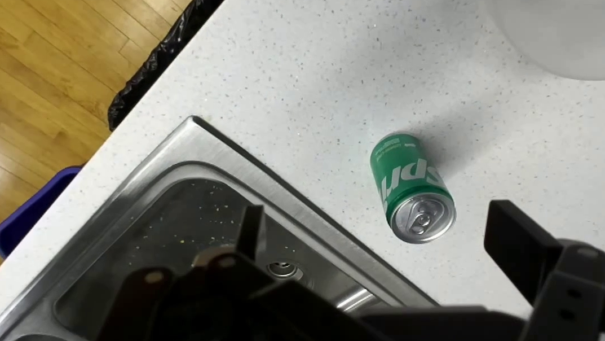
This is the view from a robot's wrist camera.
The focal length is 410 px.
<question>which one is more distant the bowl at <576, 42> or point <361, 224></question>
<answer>Point <361, 224>.</answer>
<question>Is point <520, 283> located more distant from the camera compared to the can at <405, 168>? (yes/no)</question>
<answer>No.</answer>
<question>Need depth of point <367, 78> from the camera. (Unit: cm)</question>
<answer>38.5 centimetres.</answer>
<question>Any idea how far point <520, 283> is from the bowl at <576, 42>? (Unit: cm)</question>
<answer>26.1 centimetres.</answer>
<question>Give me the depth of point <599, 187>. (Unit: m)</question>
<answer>0.462 metres.</answer>
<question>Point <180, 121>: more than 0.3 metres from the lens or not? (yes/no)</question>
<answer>Yes.</answer>
